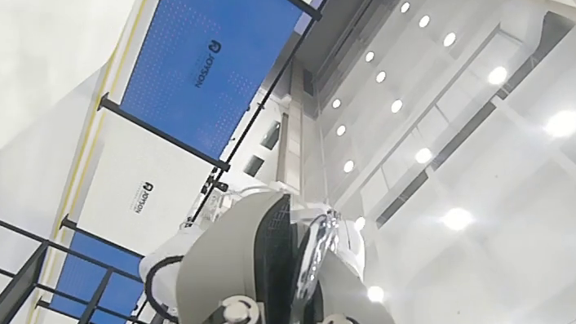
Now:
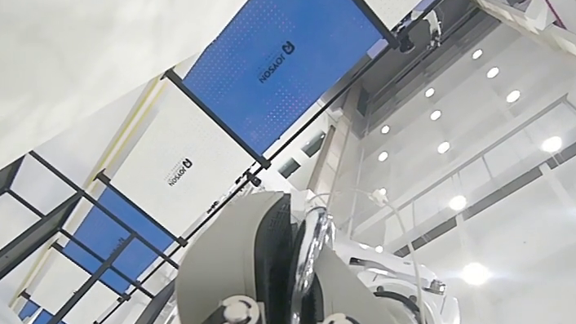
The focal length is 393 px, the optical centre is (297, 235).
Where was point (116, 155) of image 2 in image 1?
[75, 198]
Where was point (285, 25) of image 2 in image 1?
[206, 25]
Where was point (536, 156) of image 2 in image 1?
[485, 91]
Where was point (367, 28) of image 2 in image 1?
[288, 7]
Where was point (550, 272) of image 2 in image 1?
[526, 198]
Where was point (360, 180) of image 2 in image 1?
[325, 159]
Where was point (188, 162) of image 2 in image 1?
[148, 185]
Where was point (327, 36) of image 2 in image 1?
[249, 25]
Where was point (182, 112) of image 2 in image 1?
[128, 137]
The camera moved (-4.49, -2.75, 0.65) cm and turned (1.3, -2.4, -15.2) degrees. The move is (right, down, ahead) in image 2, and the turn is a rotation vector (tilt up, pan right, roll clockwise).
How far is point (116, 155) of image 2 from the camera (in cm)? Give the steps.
Same point in image 1: (75, 198)
Lens distortion: small
Corrected for the turn = (75, 198) rotated by (-1.3, 2.4, 15.2) degrees = (112, 154)
Disparity in x = 112 - 116 = -4 px, too small to triangulate
Depth by eye ≈ 433.6 cm
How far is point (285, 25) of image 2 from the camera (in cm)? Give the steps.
Same point in image 1: (206, 25)
Lens distortion: small
Corrected for the turn = (206, 25) rotated by (-1.3, 2.4, 15.2) degrees = (280, 23)
Disparity in x = 280 - 285 = -5 px, too small to triangulate
Depth by eye ≈ 290.3 cm
